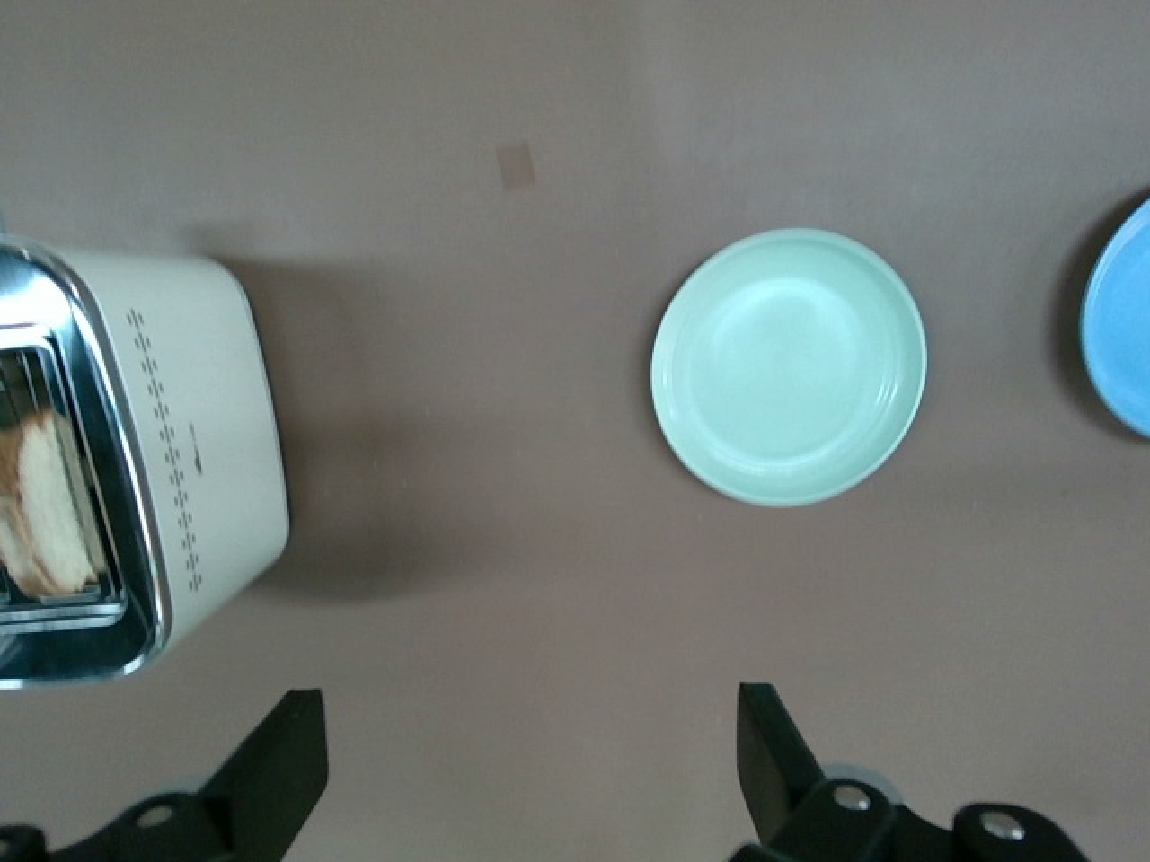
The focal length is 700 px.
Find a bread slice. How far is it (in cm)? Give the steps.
Position in the image: (49, 539)
Endpoints: (20, 424), (61, 595)
Span in the image = sqrt((61 - 20)^2 + (595 - 424)^2) = 176 px
True span: about 9.7 cm
Distance from the camera = focal length * true span / span in the image = 700 * 9.7 / 176 = 38.6 cm
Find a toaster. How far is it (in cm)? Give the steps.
Position in the image: (146, 498)
Endpoints: (144, 257), (144, 663)
Span in the image = 663 - 257 = 406 px
True span: about 24.2 cm
Distance from the camera = focal length * true span / span in the image = 700 * 24.2 / 406 = 41.7 cm
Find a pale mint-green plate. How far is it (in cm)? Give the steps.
Position in the image: (787, 363)
Endpoints: (789, 230), (789, 505)
Span in the image = 505 - 230 = 275 px
True span: about 20.2 cm
Distance from the camera = focal length * true span / span in the image = 700 * 20.2 / 275 = 51.4 cm
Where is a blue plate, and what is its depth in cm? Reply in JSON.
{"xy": [1116, 309], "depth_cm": 50.4}
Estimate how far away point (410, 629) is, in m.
0.582
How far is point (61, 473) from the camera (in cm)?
36.2
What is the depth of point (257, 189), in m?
0.511
